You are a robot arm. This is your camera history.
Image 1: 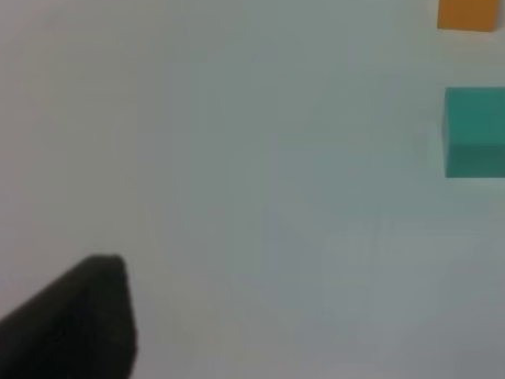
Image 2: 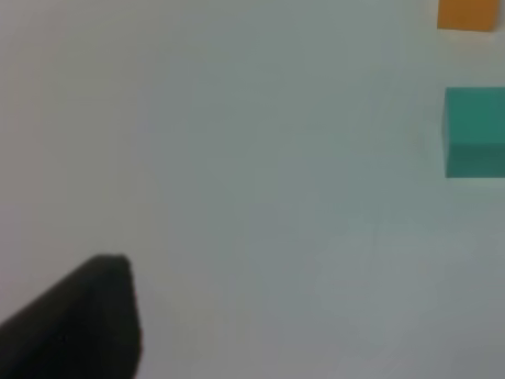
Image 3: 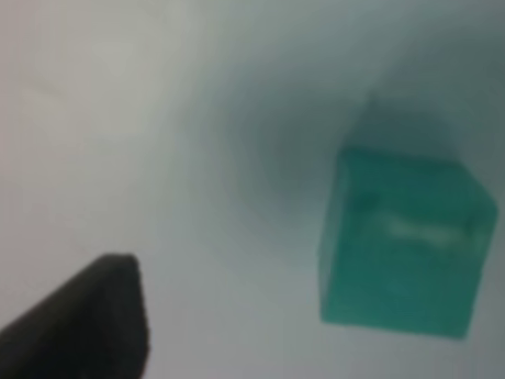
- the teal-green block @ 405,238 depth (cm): 16.9
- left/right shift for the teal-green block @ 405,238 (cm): 1.3 right
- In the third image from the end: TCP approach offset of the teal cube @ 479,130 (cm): 24.9
